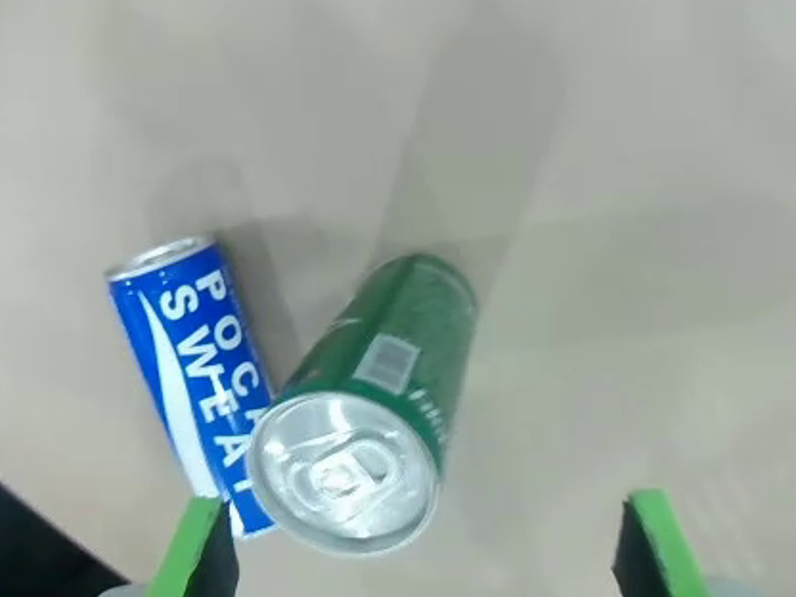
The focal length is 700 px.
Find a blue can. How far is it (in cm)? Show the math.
Location: (196, 375)
Endpoints: (155, 408), (264, 372)
Span in pixels = sqrt((264 - 155)^2 + (408 - 372)^2) = 115 px
Actual span: about 5.0 cm
Distance = focal length * actual span / span in pixels = 700 * 5.0 / 115 = 30.4 cm
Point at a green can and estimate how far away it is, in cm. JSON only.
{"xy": [362, 408], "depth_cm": 16.9}
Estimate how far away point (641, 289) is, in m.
0.270
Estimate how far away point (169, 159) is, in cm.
29.4
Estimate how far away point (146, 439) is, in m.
0.353
